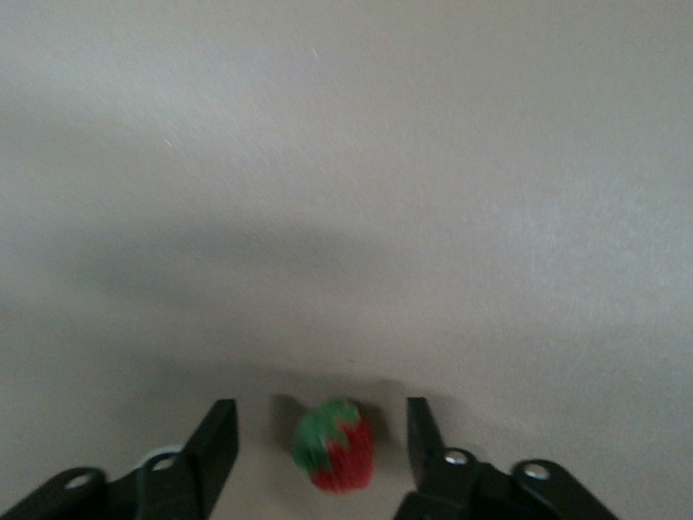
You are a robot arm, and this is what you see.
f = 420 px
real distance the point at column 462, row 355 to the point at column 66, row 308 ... 17.3 cm
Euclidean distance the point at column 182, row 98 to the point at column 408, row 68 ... 9.5 cm
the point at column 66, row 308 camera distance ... 18.6 cm
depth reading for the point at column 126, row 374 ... 18.4 cm
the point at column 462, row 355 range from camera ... 16.4 cm
